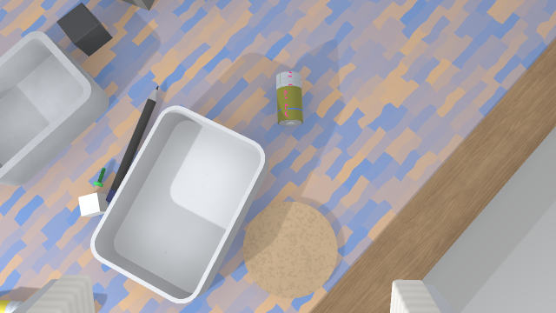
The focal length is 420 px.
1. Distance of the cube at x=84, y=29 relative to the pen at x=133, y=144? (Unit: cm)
The distance is about 12.8cm.
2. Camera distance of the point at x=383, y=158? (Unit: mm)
Depth: 423mm.
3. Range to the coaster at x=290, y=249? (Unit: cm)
Around 40.8cm.
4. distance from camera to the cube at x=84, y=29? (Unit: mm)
Depth: 433mm.
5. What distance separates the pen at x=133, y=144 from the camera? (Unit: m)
I'd estimate 0.432m.
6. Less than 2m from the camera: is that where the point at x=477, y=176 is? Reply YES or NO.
YES
